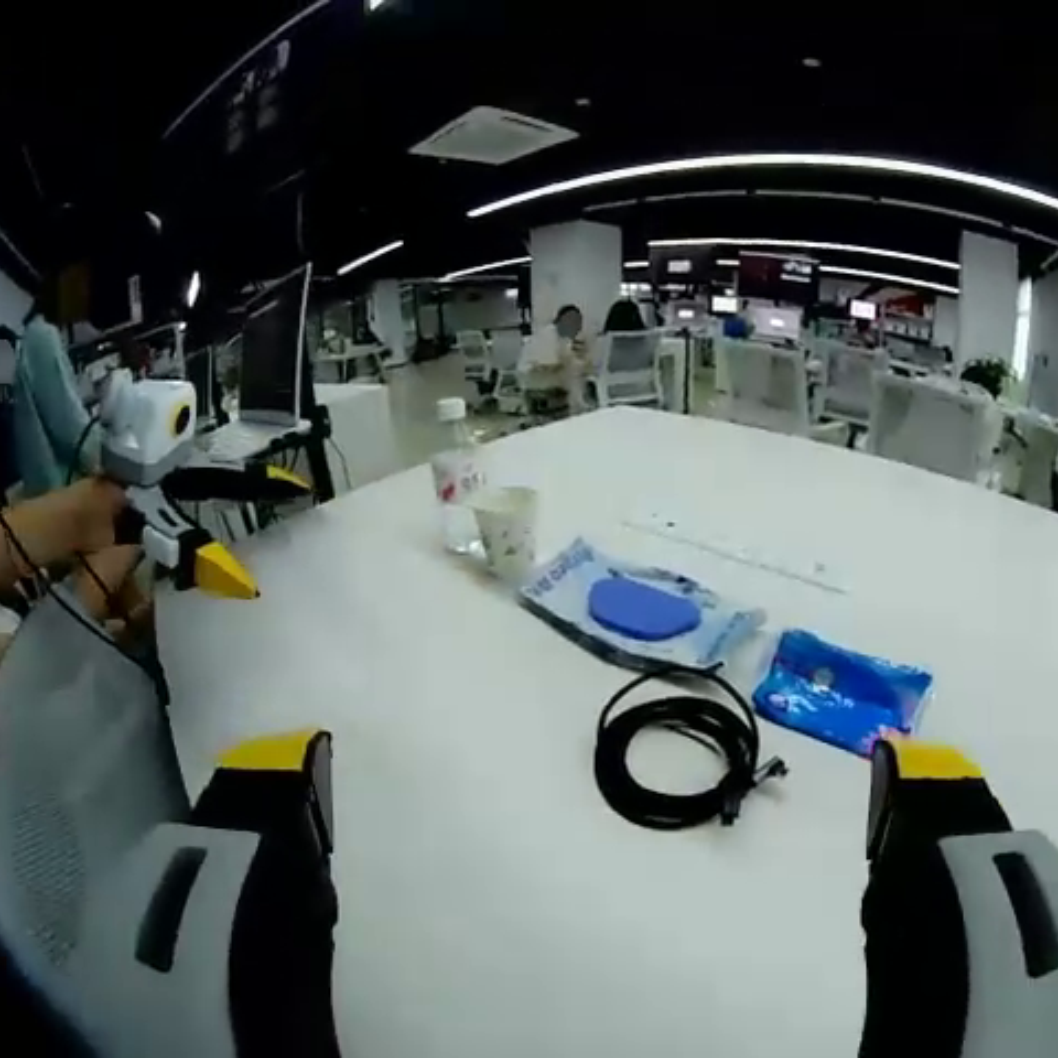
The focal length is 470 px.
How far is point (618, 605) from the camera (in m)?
0.425
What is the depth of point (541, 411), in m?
3.730
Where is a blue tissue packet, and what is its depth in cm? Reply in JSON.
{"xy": [827, 693], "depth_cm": 31.3}
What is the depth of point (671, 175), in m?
4.058
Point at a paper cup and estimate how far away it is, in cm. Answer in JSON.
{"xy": [510, 541], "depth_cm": 46.5}
